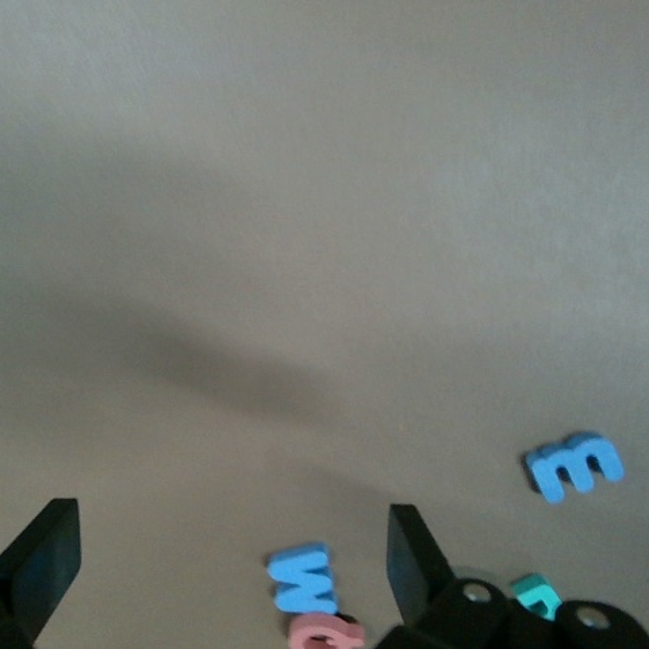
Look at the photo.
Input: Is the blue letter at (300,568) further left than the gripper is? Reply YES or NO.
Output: NO.
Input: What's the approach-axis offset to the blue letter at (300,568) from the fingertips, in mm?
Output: Close to 98 mm.
